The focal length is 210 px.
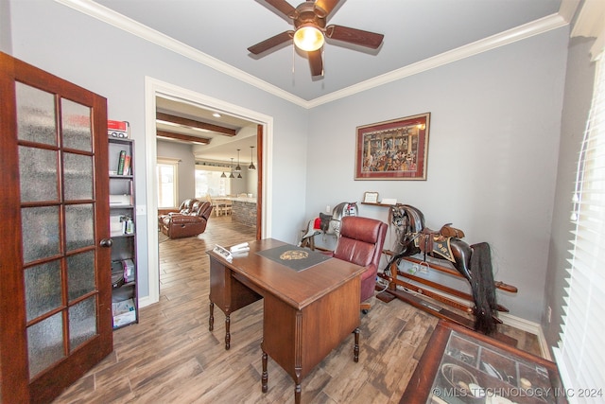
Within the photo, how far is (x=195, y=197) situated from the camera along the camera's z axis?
894 centimetres

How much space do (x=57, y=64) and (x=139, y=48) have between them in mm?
691

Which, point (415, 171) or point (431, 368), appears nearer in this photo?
point (431, 368)

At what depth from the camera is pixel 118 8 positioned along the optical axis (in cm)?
191

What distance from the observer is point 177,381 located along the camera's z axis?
147 cm

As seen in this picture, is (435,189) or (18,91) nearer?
(18,91)

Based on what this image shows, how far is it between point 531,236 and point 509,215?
0.79 feet

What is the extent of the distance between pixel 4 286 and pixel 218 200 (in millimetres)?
8772

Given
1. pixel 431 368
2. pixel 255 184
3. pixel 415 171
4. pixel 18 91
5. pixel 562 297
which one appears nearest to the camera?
pixel 431 368

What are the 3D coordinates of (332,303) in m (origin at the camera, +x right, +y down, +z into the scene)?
(0.19, 0.65, 1.36)

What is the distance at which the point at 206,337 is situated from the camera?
1.90 metres

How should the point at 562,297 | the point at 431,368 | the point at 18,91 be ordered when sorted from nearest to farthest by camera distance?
1. the point at 431,368
2. the point at 18,91
3. the point at 562,297

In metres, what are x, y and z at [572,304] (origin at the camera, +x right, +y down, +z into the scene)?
(1.45, 0.55, 1.14)

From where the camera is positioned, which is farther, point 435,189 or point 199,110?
point 199,110

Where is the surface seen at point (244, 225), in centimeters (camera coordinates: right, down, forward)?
(-199, 81, 726)

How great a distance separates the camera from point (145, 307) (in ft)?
7.54

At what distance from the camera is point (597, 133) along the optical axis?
1031 mm

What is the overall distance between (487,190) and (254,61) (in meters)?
3.04

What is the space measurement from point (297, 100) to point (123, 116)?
2526mm

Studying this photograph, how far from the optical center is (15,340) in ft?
3.69

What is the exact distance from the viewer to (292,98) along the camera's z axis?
365 cm

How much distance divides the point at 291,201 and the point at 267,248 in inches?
74.1

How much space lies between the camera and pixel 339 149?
3502 millimetres
